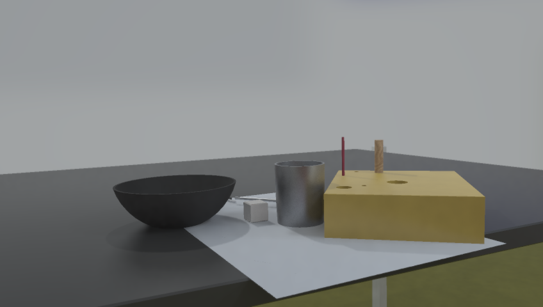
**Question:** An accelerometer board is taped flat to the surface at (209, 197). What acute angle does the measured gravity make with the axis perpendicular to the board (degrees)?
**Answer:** 67 deg

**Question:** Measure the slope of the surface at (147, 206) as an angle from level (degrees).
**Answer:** 62 deg

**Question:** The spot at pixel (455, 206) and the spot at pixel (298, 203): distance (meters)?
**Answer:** 0.198 metres

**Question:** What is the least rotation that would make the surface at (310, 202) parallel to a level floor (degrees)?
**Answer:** 88 deg

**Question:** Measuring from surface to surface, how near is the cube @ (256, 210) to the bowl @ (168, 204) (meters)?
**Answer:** 0.021 metres

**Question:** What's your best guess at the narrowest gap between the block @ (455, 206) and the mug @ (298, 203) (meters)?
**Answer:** 0.008 metres

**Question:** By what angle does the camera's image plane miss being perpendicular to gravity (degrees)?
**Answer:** 85 deg

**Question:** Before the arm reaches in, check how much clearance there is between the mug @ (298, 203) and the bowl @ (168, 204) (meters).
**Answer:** 0.058 metres

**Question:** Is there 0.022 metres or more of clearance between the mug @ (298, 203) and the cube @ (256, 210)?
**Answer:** Nope

